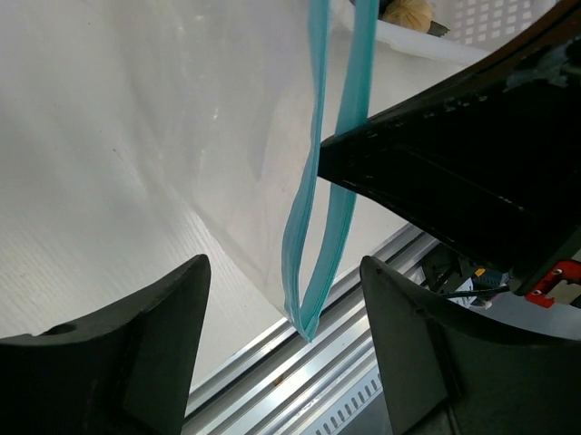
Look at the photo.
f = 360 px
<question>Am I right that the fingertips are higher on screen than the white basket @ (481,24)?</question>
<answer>No.</answer>
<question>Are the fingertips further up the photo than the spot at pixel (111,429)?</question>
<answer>Yes.</answer>
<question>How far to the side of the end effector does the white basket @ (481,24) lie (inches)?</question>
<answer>Right 8.1 in.</answer>
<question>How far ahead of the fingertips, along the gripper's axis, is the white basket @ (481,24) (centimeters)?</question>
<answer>33.0 cm.</answer>
